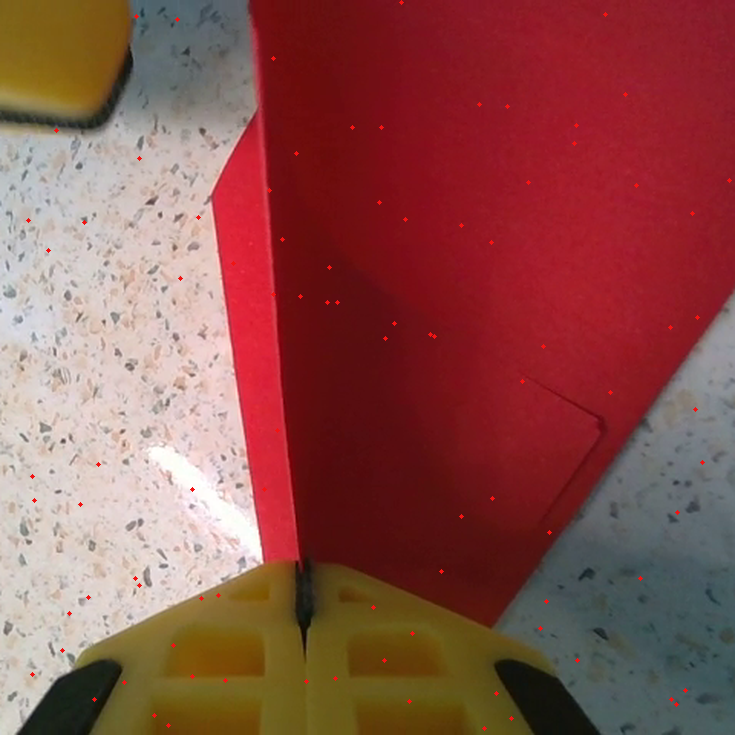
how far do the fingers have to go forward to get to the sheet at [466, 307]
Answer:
That'd be 3.0 cm.
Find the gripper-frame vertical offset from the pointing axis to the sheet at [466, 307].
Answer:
A correction of 3.7 cm up.
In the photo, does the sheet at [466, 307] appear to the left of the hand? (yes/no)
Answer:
No.
